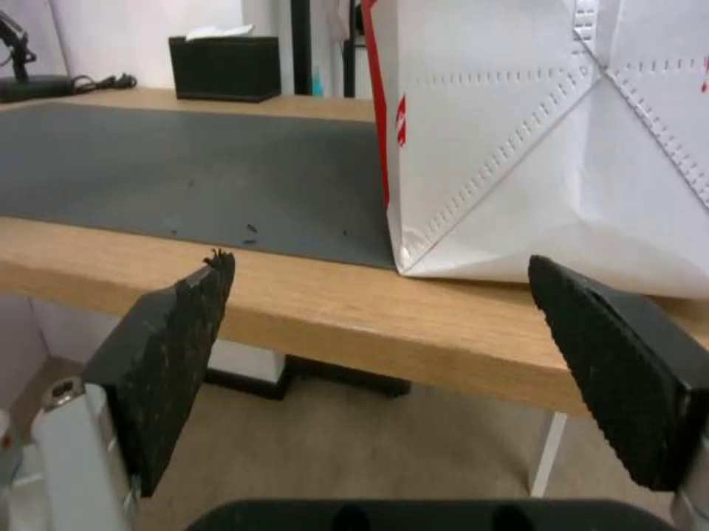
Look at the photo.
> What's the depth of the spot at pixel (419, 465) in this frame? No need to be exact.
Close to 114 centimetres.
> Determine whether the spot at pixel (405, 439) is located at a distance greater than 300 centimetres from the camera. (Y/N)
N
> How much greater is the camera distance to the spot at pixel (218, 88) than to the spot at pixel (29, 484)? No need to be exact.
by 71 centimetres
